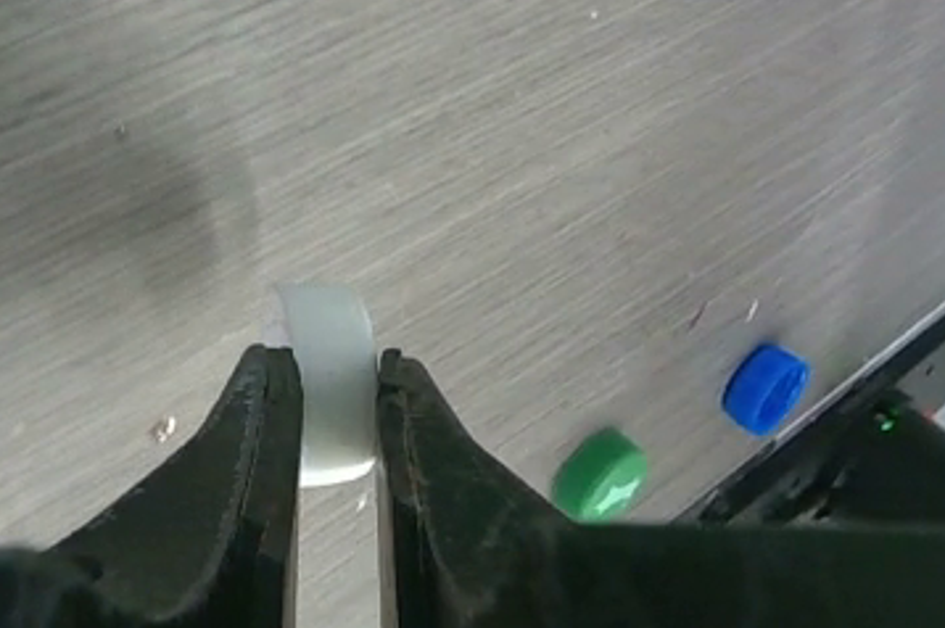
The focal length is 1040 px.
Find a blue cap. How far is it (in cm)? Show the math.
Position in the image: (764, 391)
Opposite edges: (741, 426), (790, 351)
Size in the image = √((790 - 741)² + (426 - 351)²) = 90 px
Physical size ≈ 3.0 cm
Distance = focal length · physical size / size in the image = 1040 · 3.0 / 90 = 34.7 cm
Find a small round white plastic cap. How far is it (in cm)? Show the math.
Position in the image: (318, 320)
Opposite edges: (309, 283), (345, 480)
Size in the image = √((345 - 309)² + (480 - 283)²) = 200 px
Physical size ≈ 3.0 cm
Distance = focal length · physical size / size in the image = 1040 · 3.0 / 200 = 15.6 cm
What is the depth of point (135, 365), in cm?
17.8
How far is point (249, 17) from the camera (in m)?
0.16
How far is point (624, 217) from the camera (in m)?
0.25
